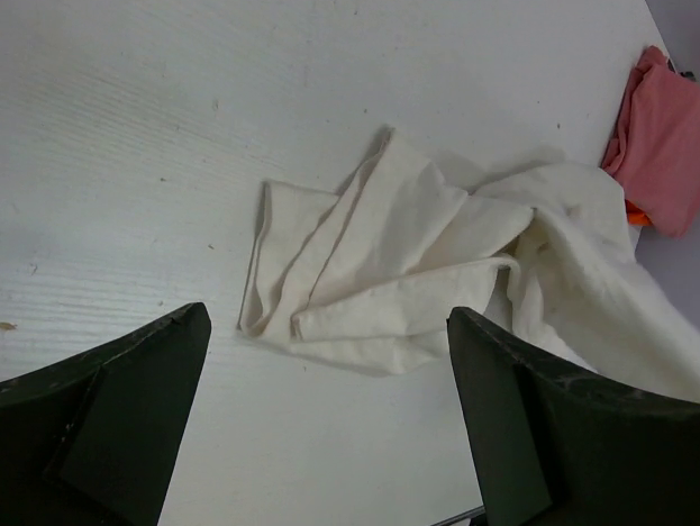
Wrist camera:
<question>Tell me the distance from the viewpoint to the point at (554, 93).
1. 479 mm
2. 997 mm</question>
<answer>1</answer>
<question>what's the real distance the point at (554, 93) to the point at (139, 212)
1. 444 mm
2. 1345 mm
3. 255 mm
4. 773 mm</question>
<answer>1</answer>
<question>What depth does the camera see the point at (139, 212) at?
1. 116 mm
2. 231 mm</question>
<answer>2</answer>
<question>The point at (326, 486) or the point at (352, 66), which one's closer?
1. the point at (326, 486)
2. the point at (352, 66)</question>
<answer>2</answer>
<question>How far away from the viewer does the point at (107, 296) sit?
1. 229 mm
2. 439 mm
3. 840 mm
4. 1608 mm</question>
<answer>1</answer>
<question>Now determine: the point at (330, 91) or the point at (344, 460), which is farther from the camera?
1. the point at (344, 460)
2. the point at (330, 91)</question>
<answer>1</answer>
